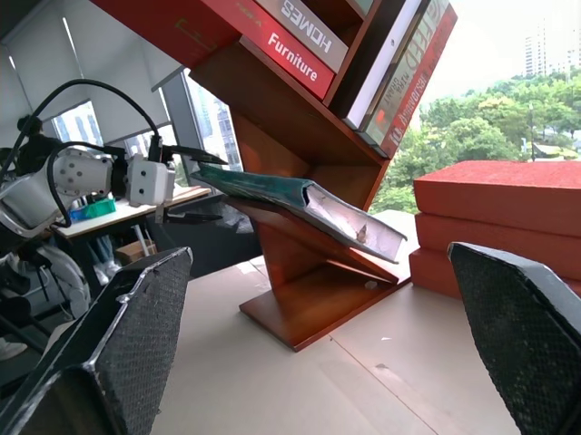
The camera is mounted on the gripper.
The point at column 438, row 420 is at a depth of 293 millimeters.
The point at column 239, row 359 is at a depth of 440 millimeters.
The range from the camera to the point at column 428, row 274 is 472 millimeters.
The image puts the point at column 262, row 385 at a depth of 386 millimeters.
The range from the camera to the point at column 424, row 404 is 312 millimeters.
